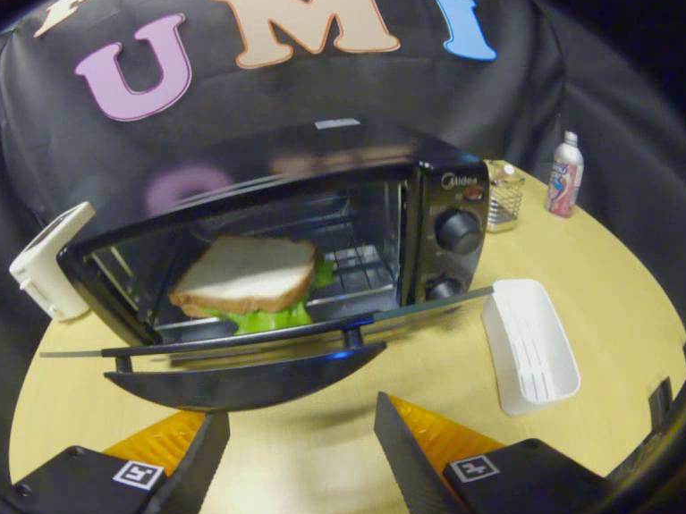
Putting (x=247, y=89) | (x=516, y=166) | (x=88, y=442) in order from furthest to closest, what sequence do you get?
(x=516, y=166), (x=247, y=89), (x=88, y=442)

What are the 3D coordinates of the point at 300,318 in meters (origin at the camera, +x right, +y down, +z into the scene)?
(-0.031, 0.051, 0.207)

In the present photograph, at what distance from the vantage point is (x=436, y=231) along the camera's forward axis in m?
0.201

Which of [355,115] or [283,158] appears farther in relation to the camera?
[355,115]

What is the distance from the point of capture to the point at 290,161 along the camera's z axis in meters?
0.205

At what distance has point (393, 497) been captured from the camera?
0.149m

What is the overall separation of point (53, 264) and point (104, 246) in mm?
330

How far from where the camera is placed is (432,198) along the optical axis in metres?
0.183

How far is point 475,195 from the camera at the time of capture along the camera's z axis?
18.7cm

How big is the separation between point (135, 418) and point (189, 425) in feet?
0.734

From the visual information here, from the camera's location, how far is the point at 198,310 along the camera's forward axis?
0.719 feet

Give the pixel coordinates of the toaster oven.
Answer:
[297, 239]

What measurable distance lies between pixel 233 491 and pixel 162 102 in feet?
2.510

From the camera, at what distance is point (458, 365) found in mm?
249

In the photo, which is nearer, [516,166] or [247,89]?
[247,89]

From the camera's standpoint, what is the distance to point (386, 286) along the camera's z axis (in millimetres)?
268

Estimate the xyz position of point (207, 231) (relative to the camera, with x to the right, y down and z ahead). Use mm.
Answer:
(-176, -43, 358)

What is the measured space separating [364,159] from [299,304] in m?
0.128
